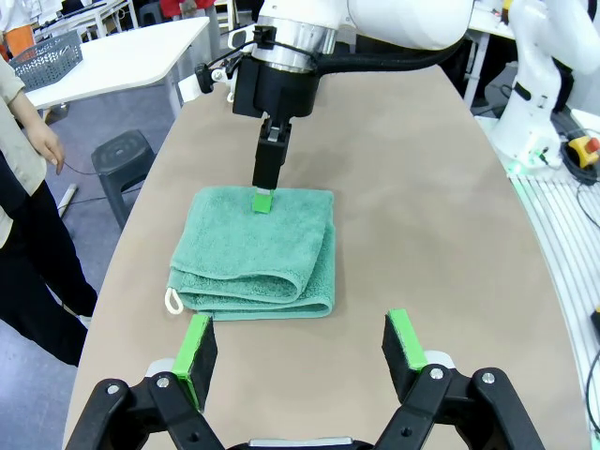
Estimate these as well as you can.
**Question:** How far away from the viewer does pixel (466, 153) sit?
[1] 53.0 cm [2] 27.3 cm
**Answer:** [1]

**Question:** depth of pixel (418, 421)
[1] 1.7 cm [2] 7.6 cm [3] 15.9 cm [4] 3.6 cm
**Answer:** [2]

**Question:** Which is more close to camera, pixel (182, 300) or pixel (466, 82)?
[1] pixel (466, 82) [2] pixel (182, 300)
**Answer:** [2]

**Question:** Pixel (288, 126) nearer to the lens than pixel (67, 396)?
[1] No [2] Yes
**Answer:** [2]

**Question:** What depth does the camera see pixel (546, 387) at?
[1] 15.1 cm [2] 28.3 cm
**Answer:** [2]

